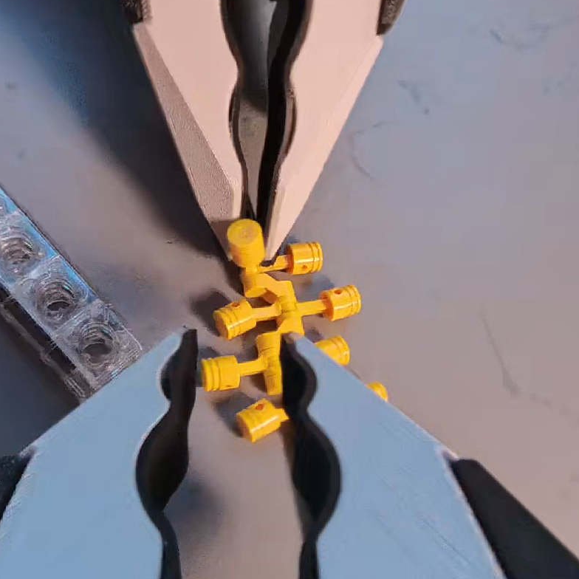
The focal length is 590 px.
depth separation the spot at (x=32, y=419) to the spot at (x=100, y=49) = 5.7 centimeters
depth separation the spot at (x=60, y=517) to the spot at (x=66, y=281) = 8.0 centimeters
nearer the camera, the spot at (x=29, y=99) or the spot at (x=332, y=489) = the spot at (x=332, y=489)
the spot at (x=352, y=181) range from camera = 21.9 centimeters
the spot at (x=32, y=419)–the spot at (x=352, y=181) distance = 13.2 centimeters
